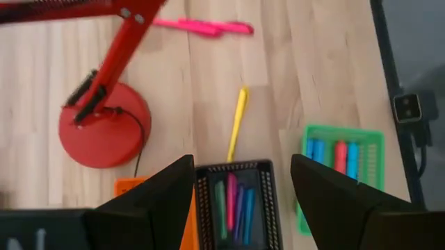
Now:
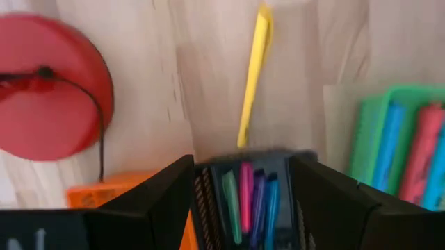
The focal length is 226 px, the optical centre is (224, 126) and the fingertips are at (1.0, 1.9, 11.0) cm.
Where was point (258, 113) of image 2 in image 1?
[240, 142]
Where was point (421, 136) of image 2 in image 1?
[336, 161]
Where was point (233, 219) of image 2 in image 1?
[221, 218]
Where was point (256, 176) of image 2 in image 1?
[238, 185]
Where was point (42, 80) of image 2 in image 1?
[117, 114]
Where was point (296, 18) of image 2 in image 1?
[262, 93]
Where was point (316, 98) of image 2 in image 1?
[275, 136]
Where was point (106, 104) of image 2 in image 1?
[146, 132]
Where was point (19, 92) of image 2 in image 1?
[105, 119]
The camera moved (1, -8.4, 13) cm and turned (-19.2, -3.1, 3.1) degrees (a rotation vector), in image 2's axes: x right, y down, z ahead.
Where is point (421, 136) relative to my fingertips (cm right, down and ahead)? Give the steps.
In image 1: (336, 161)
Lens distortion: small
With the camera's turn undone = (336, 161) rotated by (19.2, 3.1, -3.1) degrees = (353, 78)
Disparity in x = 353 − 421 = -68 px
Pixels from centre = 353 − 224 = 129 px
Depth = (focal length × move right − pixels from centre × move ahead) ÷ disparity = (226 × 1 − 129 × 13) ÷ (-68) = (226 − 1677) ÷ (-68) = -1451 ÷ (-68) = 21.3 cm
Right of the camera ≈ 18.8 cm
Down from the camera ≈ 0.9 cm
Offset = (right, down, depth) − fingertips = (18.8, 0.9, 21.3) − (1.0, 1.9, 11.0) = (17.8, -1.0, 10.3) cm
Between the fingers? no
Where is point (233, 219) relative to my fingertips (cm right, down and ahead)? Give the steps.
In image 1: (221, 218)
Lens distortion: small
With the camera's turn undone = (221, 218) rotated by (19.2, 3.1, -3.1) degrees = (236, 137)
Disparity in y = 137 − 219 = -82 px
Pixels from centre = 137 − 126 = 11 px
Depth = (focal length × move down − pixels from centre × move ahead) ÷ disparity = (226 × (-8.4) − 11 × 13) ÷ (-82) = (-1898.4 − 143) ÷ (-82) = -2041.4 ÷ (-82) = 24.9 cm
Right of the camera = (x − centre x) × depth ÷ focal length = (233 − 224) × 24.9 ÷ 226 = 1.0 cm
Down from the camera = (y − centre y) × depth ÷ focal length = (219 − 126) × 24.9 ÷ 226 = 10.2 cm
Offset = (right, down, depth) − fingertips = (1.0, 10.2, 24.9) − (1.0, 1.9, 11.0) = (0.0, 8.3, 13.9) cm
Between the fingers? no
